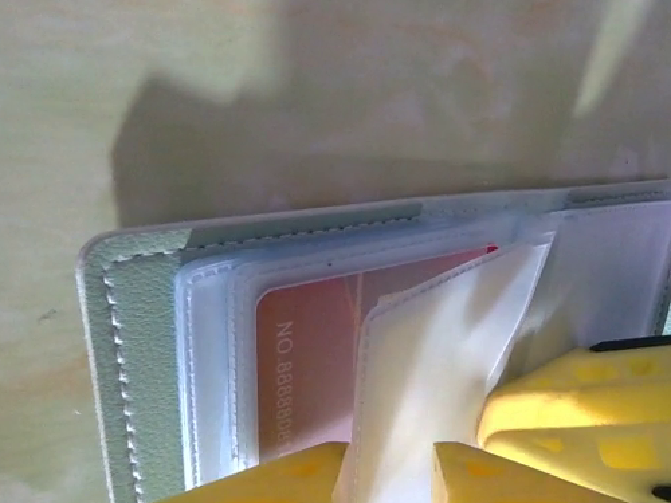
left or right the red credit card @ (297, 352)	left
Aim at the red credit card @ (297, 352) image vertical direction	up
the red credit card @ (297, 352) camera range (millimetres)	88
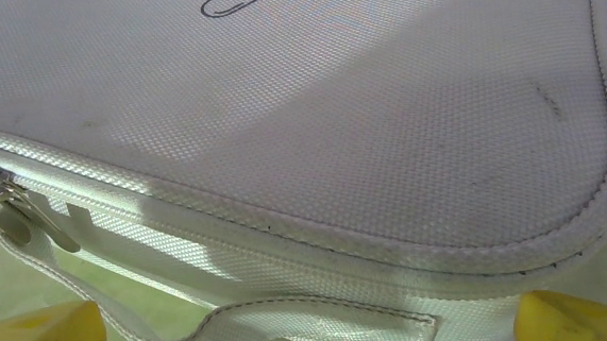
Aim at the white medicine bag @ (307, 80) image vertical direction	up
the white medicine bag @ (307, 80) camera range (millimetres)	120
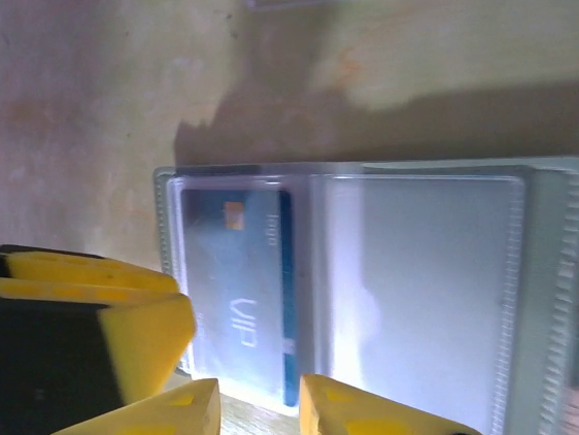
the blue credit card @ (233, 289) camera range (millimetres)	164
